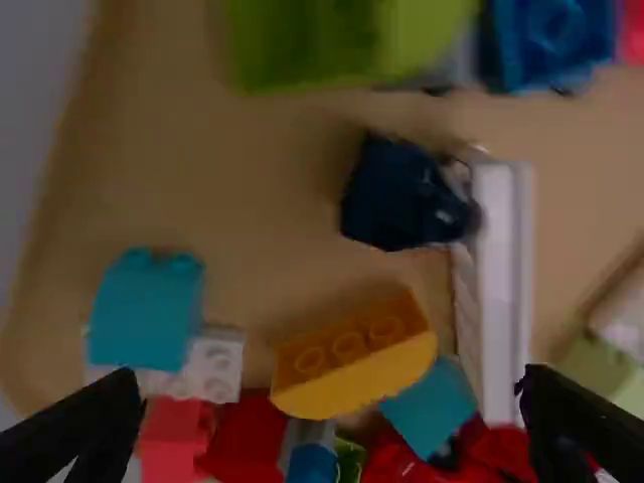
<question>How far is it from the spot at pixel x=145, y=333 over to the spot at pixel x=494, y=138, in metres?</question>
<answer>0.146 metres</answer>
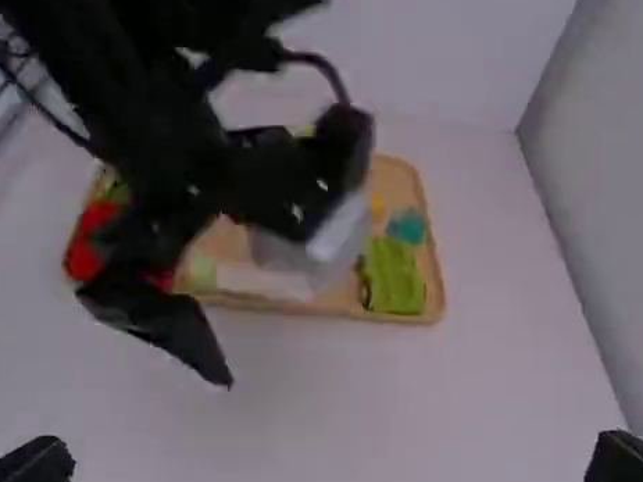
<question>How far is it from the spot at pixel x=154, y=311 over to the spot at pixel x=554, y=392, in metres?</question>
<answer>0.421 metres</answer>
